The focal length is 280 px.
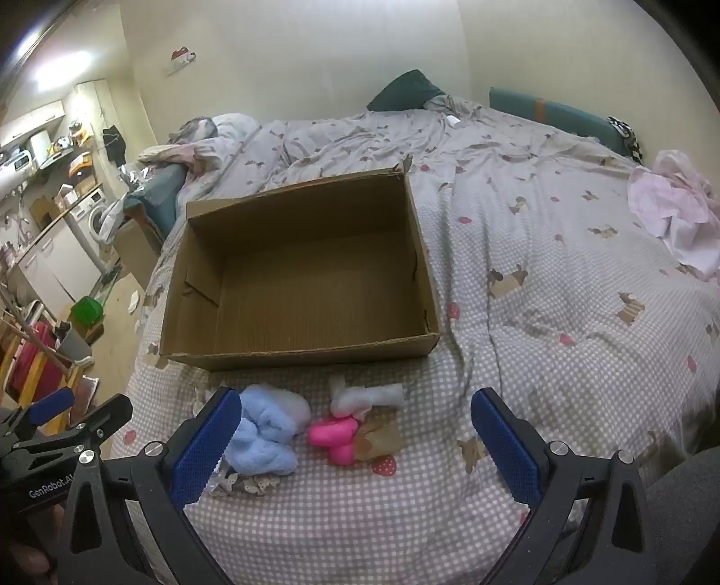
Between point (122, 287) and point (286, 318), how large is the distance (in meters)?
2.230

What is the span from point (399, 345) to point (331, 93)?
1.751m

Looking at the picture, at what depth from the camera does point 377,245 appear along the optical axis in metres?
0.366

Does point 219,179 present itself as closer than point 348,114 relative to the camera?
Yes

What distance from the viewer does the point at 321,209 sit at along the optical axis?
0.322 m

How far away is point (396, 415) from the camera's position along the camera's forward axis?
24.5cm

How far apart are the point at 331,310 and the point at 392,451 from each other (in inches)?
7.27

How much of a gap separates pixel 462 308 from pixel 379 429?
17.2 cm

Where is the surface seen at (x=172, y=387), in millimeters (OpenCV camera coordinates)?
(-251, 102, 303)

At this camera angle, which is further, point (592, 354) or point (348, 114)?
point (348, 114)

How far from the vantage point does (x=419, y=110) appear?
123.9 centimetres

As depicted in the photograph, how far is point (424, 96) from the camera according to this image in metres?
1.223

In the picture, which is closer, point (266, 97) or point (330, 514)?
point (330, 514)

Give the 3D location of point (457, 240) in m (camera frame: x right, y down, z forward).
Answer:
(0.150, -0.107, 0.388)

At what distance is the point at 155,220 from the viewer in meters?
0.520

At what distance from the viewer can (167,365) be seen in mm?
339

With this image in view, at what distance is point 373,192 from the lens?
30.2cm

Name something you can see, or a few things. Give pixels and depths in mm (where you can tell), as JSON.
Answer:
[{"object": "light blue fluffy cloth", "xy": [266, 428], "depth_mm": 218}, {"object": "white roll", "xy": [369, 398], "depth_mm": 230}, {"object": "pink toy", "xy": [335, 439], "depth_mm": 217}, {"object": "empty cardboard box", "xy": [297, 279], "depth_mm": 365}, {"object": "pink-white garment", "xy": [675, 216]}, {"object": "brown scrap", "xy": [380, 439], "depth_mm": 221}]
